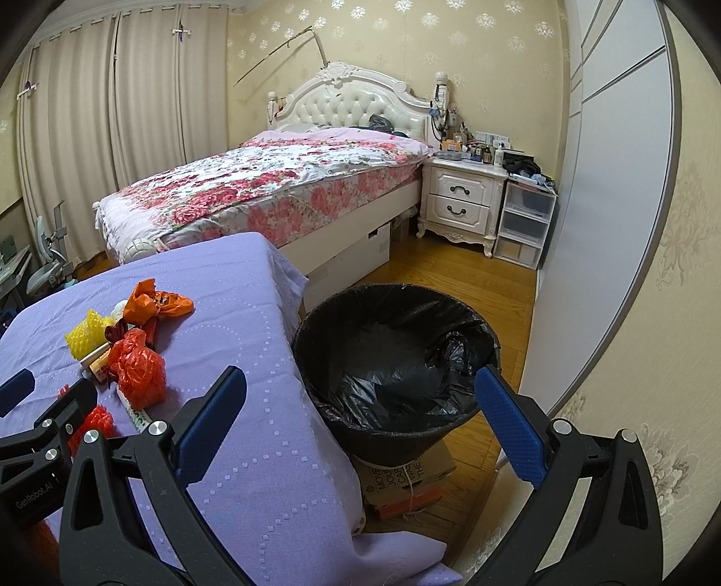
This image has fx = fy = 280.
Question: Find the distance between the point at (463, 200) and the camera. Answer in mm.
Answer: The point at (463, 200) sits about 1566 millimetres away.

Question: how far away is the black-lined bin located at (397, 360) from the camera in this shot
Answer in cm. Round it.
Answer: Close to 46 centimetres.

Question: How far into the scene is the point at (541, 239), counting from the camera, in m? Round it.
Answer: It's roughly 1.44 metres from the lens.

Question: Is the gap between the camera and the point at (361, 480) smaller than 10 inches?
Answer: No.

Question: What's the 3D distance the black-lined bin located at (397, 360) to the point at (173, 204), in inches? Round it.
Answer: 29 inches or so.

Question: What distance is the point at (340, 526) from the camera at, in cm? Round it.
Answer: Looks like 13 centimetres.

